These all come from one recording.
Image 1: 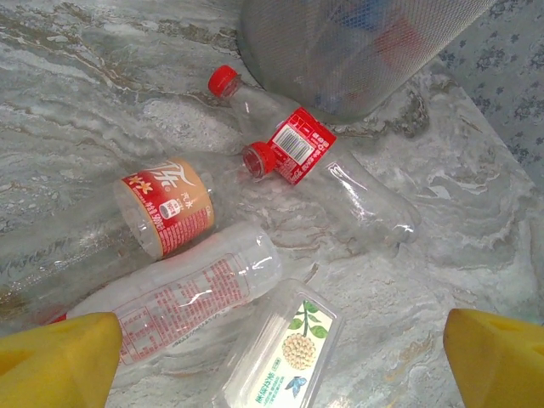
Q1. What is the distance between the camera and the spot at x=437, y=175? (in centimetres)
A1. 45.0

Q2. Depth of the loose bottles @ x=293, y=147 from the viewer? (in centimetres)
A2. 29.5

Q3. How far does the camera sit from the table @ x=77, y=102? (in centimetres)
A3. 28.8

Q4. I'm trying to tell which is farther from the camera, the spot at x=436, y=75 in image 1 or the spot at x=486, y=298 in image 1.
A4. spot at x=436, y=75 in image 1

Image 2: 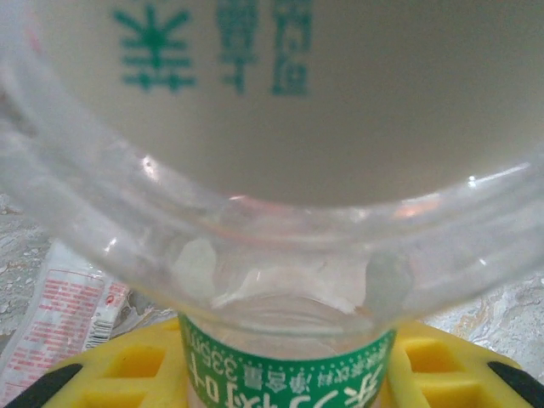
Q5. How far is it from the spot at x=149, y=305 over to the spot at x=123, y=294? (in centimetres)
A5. 2.2

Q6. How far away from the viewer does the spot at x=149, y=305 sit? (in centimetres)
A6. 25.2

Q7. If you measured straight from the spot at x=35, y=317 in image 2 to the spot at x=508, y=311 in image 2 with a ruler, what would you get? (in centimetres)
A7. 37.8

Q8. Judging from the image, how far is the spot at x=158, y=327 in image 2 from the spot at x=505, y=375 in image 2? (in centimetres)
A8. 7.1

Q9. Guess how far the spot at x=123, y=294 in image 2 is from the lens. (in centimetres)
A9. 25.3

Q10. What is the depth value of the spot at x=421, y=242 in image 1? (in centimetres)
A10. 38.4

